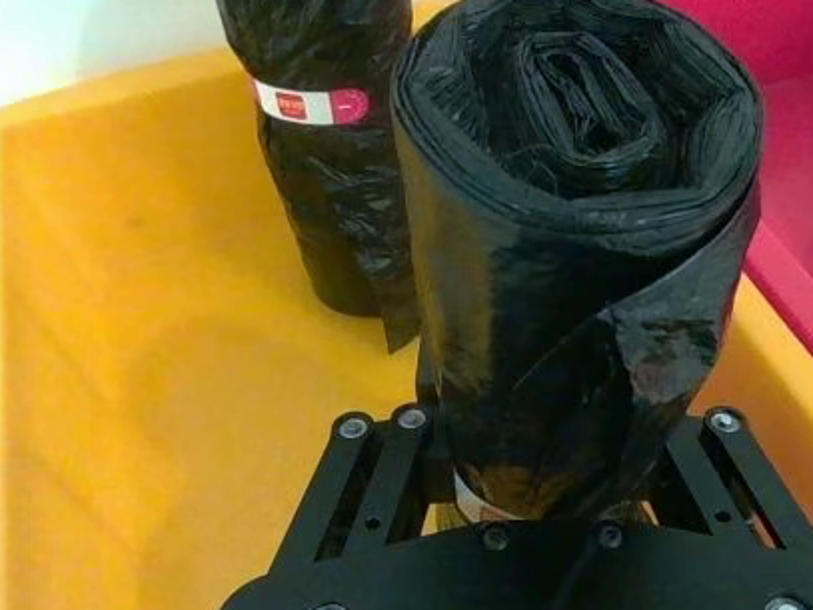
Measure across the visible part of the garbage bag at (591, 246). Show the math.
Actual size ≈ 4.2 cm
Edge pixels: (415, 253), (748, 241)
Size in pixels = √((748 - 415)² + (253 - 241)²) = 333 px
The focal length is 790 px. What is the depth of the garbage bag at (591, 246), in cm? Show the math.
Distance = focal length · actual size / size in pixels = 790 · 4.2 / 333 = 10.0 cm
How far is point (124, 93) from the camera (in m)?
0.249
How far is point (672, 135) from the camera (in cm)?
10.0
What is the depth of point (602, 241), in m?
0.083
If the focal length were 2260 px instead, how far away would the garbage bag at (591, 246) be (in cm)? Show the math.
Distance = focal length · actual size / size in pixels = 2260 · 4.2 / 333 = 28.5 cm
